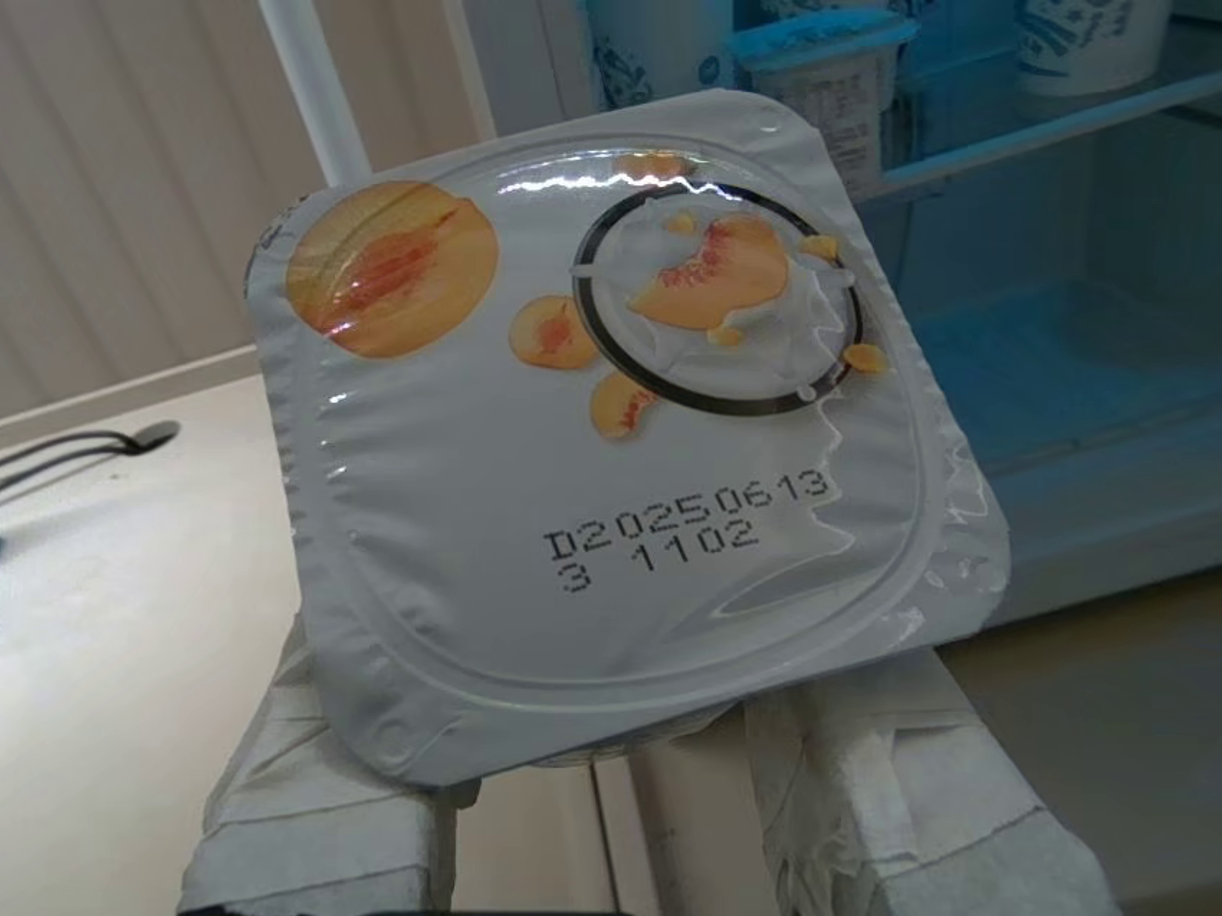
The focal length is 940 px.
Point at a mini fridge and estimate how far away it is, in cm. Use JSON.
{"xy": [1149, 242], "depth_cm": 50.8}
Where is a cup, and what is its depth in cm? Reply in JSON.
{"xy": [1099, 52], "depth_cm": 38.8}
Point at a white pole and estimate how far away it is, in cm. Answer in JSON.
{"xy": [338, 131], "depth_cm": 63.2}
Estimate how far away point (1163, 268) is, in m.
0.502
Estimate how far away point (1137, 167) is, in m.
0.498
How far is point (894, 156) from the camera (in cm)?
38.6
